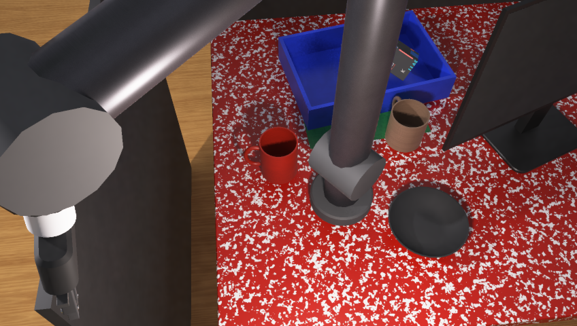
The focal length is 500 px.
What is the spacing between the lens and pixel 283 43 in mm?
1295

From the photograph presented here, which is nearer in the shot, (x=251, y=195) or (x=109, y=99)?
(x=109, y=99)

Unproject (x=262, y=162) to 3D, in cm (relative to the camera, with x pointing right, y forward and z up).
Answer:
(-5.8, 110.7, 0.1)

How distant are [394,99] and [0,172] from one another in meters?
0.98

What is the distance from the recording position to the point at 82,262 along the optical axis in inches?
29.47

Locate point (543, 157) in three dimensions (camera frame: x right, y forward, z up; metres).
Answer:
(0.597, 1.174, 0.014)

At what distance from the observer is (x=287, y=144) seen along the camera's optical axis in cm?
114.4

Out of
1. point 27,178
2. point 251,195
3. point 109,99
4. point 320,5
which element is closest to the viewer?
point 27,178

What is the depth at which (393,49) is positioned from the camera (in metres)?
0.72

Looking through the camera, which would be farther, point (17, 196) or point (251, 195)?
point (251, 195)

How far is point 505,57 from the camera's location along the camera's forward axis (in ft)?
2.83

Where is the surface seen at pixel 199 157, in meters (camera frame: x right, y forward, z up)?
(-0.370, 2.094, 0.024)

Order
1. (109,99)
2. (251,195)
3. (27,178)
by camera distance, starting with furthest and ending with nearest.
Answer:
(251,195) > (109,99) > (27,178)

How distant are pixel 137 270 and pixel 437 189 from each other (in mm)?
665

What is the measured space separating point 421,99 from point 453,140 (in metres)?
0.26

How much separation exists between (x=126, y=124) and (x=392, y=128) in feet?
1.94

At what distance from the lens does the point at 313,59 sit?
4.472 feet

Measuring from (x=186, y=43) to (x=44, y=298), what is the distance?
1.339 feet

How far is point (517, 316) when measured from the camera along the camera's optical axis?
0.97m

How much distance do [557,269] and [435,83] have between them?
0.50 meters

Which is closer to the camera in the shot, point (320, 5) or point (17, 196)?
point (17, 196)

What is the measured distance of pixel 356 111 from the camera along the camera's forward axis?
814mm

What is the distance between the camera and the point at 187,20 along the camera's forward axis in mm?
414
